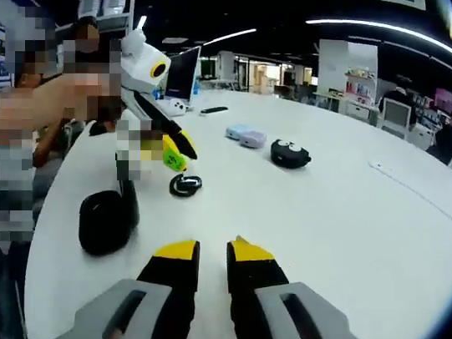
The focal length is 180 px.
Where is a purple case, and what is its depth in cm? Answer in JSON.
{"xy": [251, 139], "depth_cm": 34.1}
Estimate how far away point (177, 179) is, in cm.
23.5
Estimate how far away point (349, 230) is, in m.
0.144
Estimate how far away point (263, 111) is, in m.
0.692
